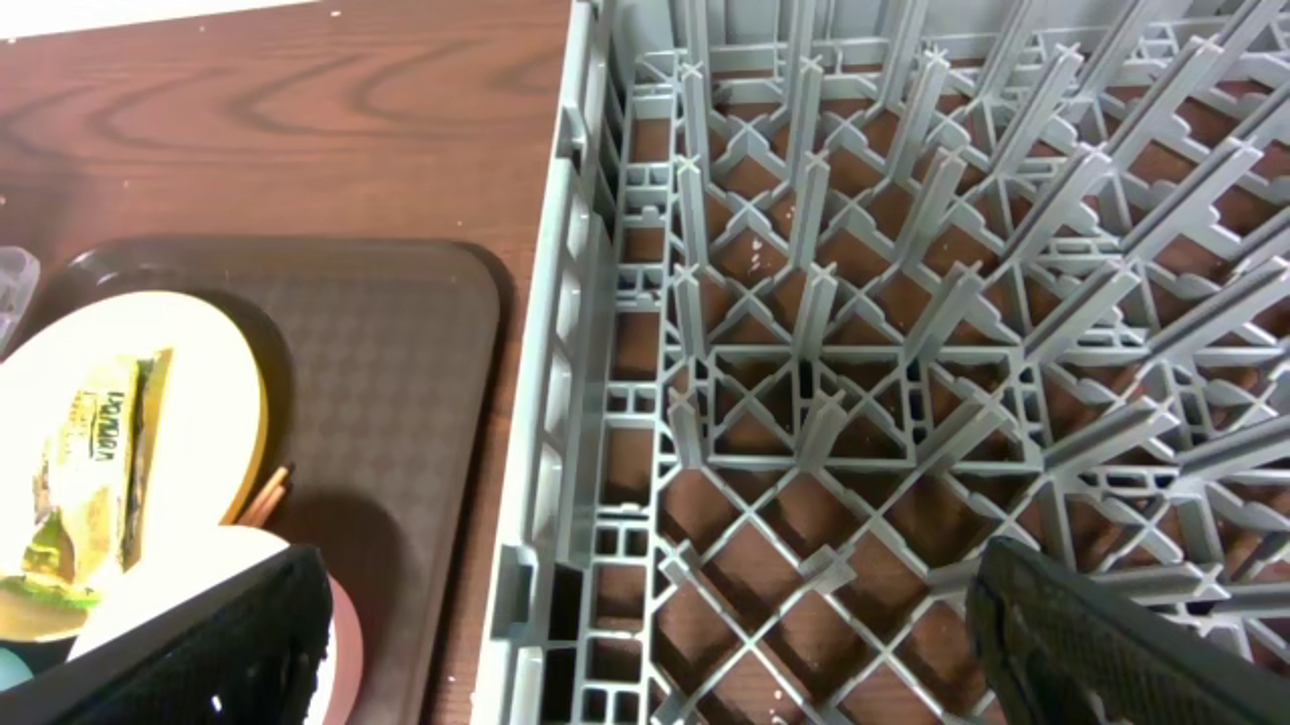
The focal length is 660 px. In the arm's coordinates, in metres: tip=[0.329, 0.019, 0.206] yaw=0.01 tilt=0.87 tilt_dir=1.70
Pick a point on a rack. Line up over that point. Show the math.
Rack: pixel (809, 363)
Where the gripper would land: (708, 642)
Gap right in the picture ≈ 0.052 m
Gap up in the picture ≈ 0.123 m
Picture right, in the arm's axes = (cos(yaw), sin(yaw)) = (cos(0.01), sin(0.01)) = (1.000, 0.010)
Picture up, in the arm's axes = (-sin(yaw), cos(yaw)) = (-0.010, 1.000)
Move = gap right * picture right + gap up * picture up = 0.052 * (1.000, 0.010) + 0.123 * (-0.010, 1.000) = (0.051, 0.124) m
Goal = tip + move = (0.329, 0.019) + (0.051, 0.124) = (0.380, 0.143) m
Distance to move = sqrt(0.051^2 + 0.124^2) = 0.134 m
Lined up to begin with (within 0.02 m)? 0.134 >= 0.02, so no
